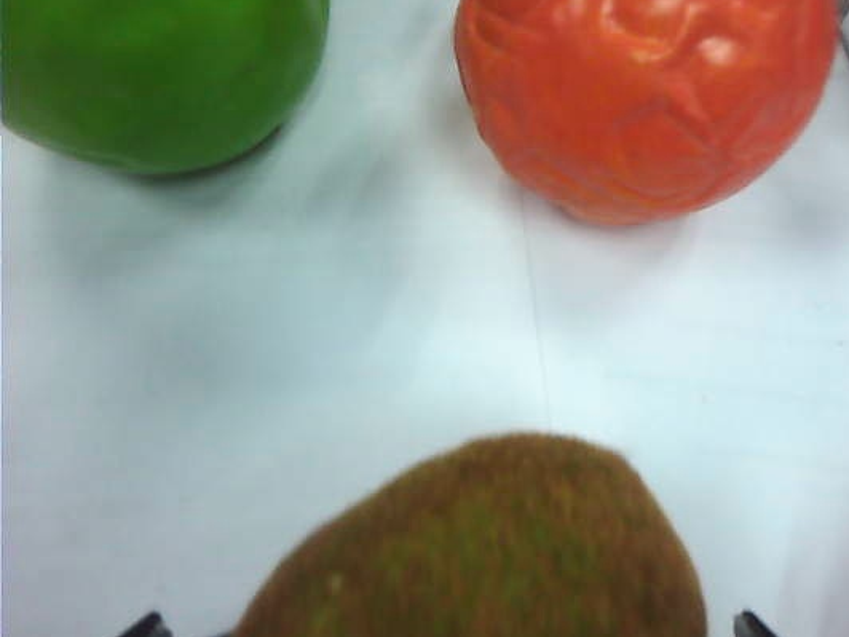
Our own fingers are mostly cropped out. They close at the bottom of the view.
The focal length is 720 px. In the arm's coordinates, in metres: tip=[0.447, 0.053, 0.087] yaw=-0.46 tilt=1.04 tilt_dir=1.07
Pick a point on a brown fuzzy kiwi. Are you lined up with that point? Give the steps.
Brown fuzzy kiwi: at (513, 583)
Where the gripper would land if lowered vertically: (451, 620)
Offset right in the image ≈ 0.007 m
Offset up in the image ≈ 0.004 m
Image right, in the arm's axes = (cos(yaw), sin(yaw)) = (cos(-0.46), sin(-0.46)) = (0.896, -0.444)
Image up, in the arm's axes = (-sin(yaw), cos(yaw)) = (0.444, 0.896)
Move = offset right × image right + offset up × image up = 0.007 × (0.896, -0.444) + 0.004 × (0.444, 0.896) = (0.008, 0.000) m
New position = tip + move = (0.447, 0.053) + (0.008, 0.000) = (0.455, 0.053) m
Distance to move = √(0.008² + 0.000²) = 0.008 m
Lined up (within 0.02 m)? 0.008 < 0.02, so yes
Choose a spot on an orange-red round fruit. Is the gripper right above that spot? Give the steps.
Orange-red round fruit: at (635, 85)
Where the gripper would land if lowered vertically: (451, 620)
Offset right in the image ≈ 0.025 m
Offset up in the image ≈ 0.086 m
Image right, in the arm's axes = (cos(yaw), sin(yaw)) = (cos(-0.46), sin(-0.46)) = (0.896, -0.444)
Image up, in the arm's axes = (-sin(yaw), cos(yaw)) = (0.444, 0.896)
Move = offset right × image right + offset up × image up = 0.025 × (0.896, -0.444) + 0.086 × (0.444, 0.896) = (0.061, 0.066) m
New position = tip + move = (0.447, 0.053) + (0.061, 0.066) = (0.508, 0.119) m
Distance to move = √(0.061² + 0.066²) = 0.090 m
Lined up (within 0.02 m)? 0.090 ≥ 0.02, so no
